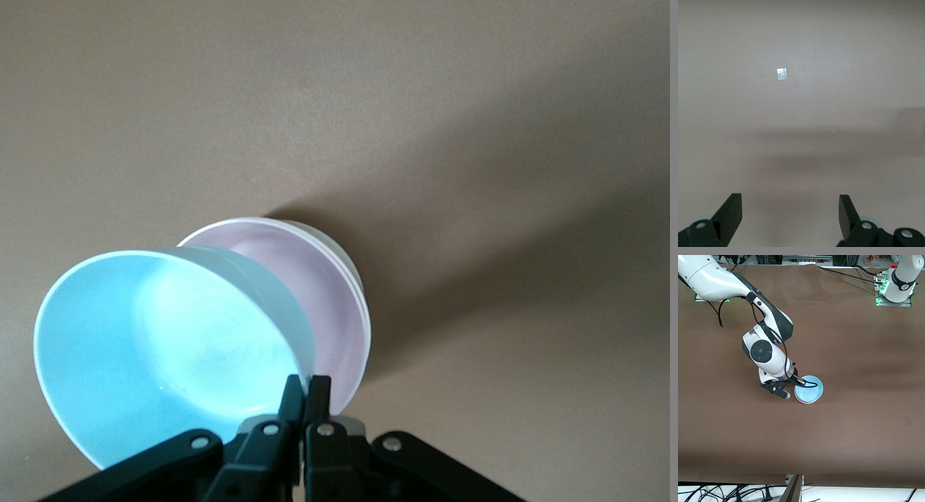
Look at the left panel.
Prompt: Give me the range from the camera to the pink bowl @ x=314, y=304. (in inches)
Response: 9.6

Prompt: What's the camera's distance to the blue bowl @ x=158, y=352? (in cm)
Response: 19.4

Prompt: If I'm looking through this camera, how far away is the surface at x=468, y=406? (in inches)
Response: 10.0

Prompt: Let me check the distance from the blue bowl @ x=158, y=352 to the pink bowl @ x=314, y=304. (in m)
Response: 0.090

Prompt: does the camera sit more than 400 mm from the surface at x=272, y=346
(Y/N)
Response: N

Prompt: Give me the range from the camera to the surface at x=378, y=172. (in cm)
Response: 22.9

